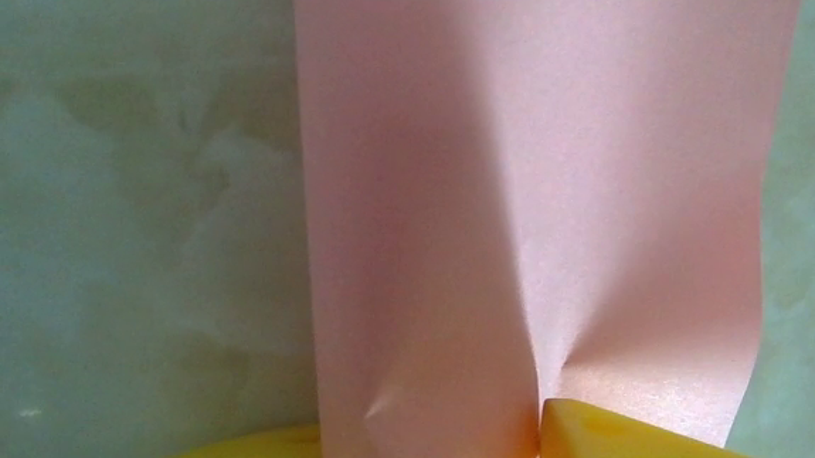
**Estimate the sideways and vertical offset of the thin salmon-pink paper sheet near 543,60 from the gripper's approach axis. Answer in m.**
The gripper should go 0.013 m to the right and 0.058 m up.

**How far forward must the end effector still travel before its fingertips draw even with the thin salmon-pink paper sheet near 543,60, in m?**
It's 0.013 m.

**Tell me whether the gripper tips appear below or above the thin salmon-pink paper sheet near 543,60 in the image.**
The gripper tips appear below the thin salmon-pink paper sheet near 543,60 in the image.

